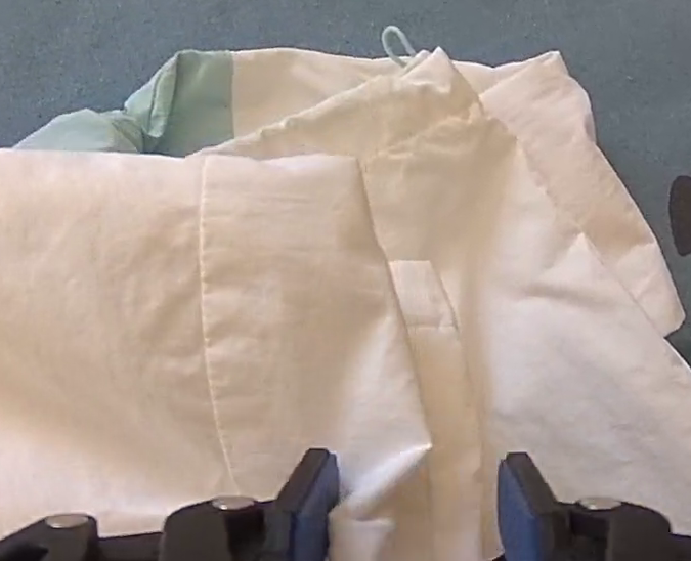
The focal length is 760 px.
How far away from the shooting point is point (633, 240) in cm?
27.8

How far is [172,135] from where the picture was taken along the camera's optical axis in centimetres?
27.8

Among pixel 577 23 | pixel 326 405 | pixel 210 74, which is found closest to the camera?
pixel 326 405

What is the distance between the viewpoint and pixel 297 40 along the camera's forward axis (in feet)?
1.040

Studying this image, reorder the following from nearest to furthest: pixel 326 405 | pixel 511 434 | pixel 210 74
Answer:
pixel 326 405 < pixel 511 434 < pixel 210 74

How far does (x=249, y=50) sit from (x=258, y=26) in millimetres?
31

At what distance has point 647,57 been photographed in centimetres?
34.6

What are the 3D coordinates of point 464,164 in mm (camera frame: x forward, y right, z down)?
(266, 42, -41)

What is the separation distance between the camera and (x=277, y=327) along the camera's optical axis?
6.39 inches

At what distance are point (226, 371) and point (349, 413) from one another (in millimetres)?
28

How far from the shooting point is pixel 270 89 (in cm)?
29.1

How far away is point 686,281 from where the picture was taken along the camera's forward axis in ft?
1.004

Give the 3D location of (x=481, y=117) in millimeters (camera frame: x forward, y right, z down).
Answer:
(270, 49, -60)

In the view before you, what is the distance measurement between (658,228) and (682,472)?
0.388 feet

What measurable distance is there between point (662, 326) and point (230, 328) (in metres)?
0.180

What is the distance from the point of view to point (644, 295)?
0.272m

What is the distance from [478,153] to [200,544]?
0.682 feet

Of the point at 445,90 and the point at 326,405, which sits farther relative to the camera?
the point at 445,90

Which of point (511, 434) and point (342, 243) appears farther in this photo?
point (511, 434)

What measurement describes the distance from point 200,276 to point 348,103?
12.0 cm

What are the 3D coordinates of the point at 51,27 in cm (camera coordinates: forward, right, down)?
(30.2, -12.9, -10.9)

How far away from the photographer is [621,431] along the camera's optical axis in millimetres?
242

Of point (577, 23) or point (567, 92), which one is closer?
point (567, 92)
